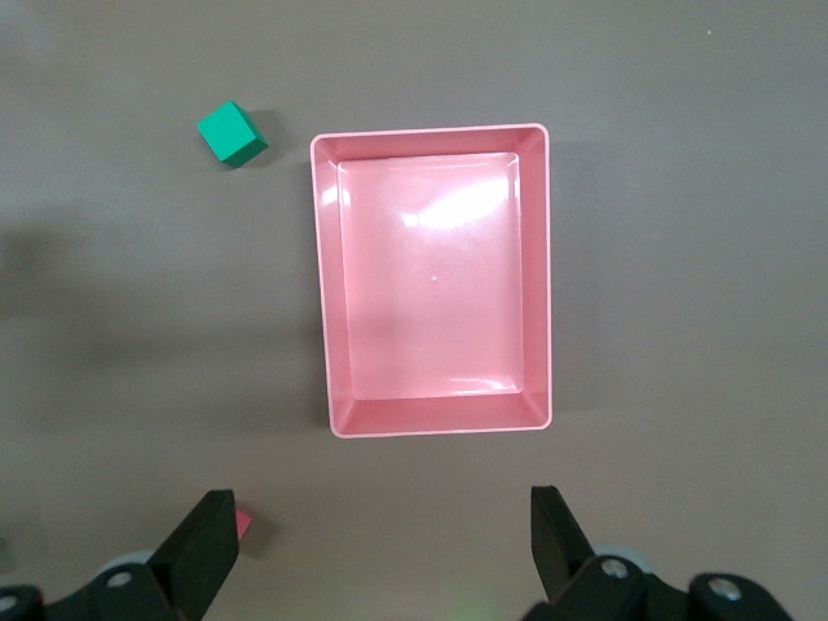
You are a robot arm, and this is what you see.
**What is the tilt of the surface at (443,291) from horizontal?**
0 degrees

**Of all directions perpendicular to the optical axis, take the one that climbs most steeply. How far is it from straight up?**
82 degrees

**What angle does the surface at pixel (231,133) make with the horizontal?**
2 degrees

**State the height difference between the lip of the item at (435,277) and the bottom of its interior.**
8.8 centimetres

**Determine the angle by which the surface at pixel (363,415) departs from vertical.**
4 degrees

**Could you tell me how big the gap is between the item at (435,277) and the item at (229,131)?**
7.0 centimetres

